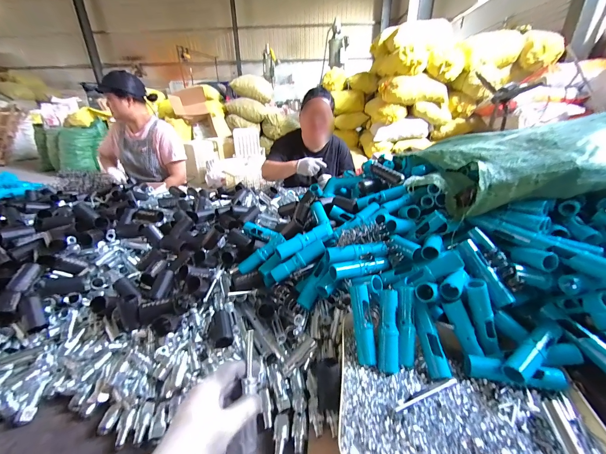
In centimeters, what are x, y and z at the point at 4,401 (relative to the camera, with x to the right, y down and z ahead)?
(-45.4, 26.5, 41.0)

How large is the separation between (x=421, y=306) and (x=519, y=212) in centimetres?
27.2

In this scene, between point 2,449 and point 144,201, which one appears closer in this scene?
point 2,449

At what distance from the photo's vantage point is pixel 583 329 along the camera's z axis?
401 millimetres

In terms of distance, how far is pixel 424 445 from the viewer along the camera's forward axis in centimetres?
32.5

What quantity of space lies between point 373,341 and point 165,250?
1.692 feet

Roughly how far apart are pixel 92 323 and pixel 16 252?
0.841 feet

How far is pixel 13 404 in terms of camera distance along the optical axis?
0.412m

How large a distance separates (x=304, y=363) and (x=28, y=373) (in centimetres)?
46.4

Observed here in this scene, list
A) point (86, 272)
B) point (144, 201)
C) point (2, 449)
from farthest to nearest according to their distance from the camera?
point (144, 201) → point (86, 272) → point (2, 449)

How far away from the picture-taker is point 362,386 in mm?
388

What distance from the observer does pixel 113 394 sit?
42.0 centimetres

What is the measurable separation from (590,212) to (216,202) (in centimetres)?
90.3

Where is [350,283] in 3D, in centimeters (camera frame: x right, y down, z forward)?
(8.6, 10.3, 48.8)

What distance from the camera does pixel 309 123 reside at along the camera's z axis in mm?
1445

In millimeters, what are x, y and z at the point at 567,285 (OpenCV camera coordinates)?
(409, 90, 415)

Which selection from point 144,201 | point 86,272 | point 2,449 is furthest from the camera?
point 144,201

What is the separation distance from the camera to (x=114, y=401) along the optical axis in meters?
0.417

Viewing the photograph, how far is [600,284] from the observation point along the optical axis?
397 mm

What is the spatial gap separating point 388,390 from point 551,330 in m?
0.269

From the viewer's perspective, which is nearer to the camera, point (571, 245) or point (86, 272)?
point (571, 245)

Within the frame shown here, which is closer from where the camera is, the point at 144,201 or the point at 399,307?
the point at 399,307

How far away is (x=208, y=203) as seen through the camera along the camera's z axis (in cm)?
83.5
